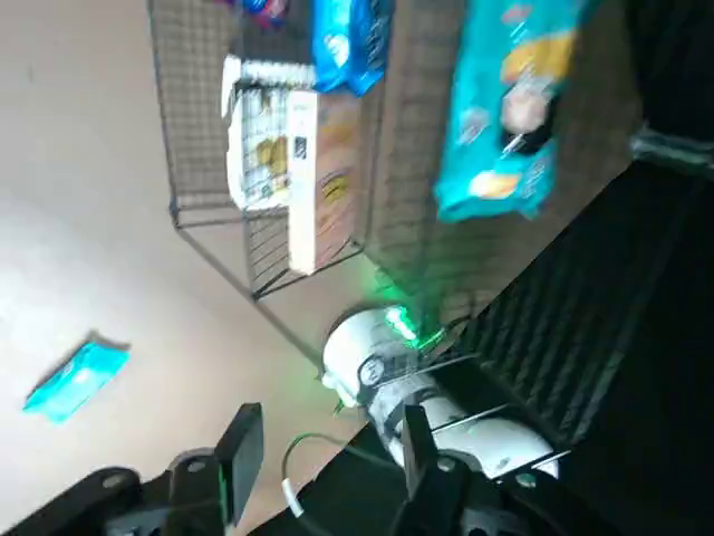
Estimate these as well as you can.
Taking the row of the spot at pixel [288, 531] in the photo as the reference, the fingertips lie above it.
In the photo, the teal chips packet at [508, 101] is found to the right of the gripper.
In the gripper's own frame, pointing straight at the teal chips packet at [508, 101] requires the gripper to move up.
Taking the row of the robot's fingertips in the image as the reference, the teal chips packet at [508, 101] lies above it.
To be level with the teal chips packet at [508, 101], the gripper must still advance 1.4 inches.
